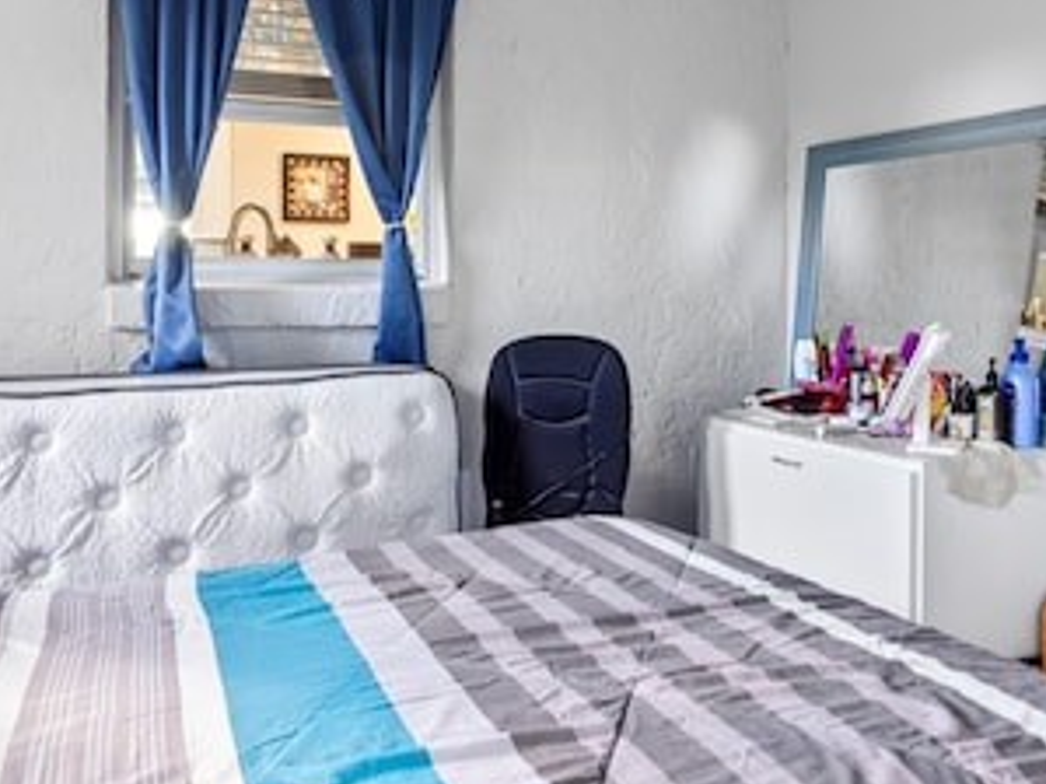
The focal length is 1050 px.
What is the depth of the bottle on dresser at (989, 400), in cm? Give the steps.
Edge pixels: (991, 358), (991, 442)
True size ≈ 21.6 cm
Apparent size = 442 - 358 = 84 px
Depth = focal length · true size / apparent size = 1050 · 21.6 / 84 = 270.0 cm
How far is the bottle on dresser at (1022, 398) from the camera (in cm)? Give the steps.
Edge pixels: (1017, 335), (1028, 449)
True size ≈ 29.1 cm
Apparent size = √((1028 - 1017)² + (449 - 335)²) = 115 px
Depth = focal length · true size / apparent size = 1050 · 29.1 / 115 = 265.7 cm
